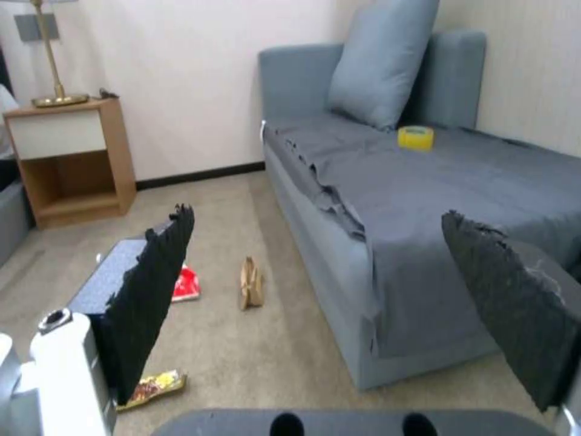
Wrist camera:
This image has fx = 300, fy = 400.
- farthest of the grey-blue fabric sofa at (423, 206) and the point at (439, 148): The point at (439, 148).
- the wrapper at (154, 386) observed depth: 73 cm.
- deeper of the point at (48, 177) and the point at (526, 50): The point at (48, 177).
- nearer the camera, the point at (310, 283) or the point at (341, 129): The point at (310, 283).
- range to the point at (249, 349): 82 cm.
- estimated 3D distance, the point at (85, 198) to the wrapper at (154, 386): 125 cm.
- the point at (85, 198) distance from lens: 160 cm.
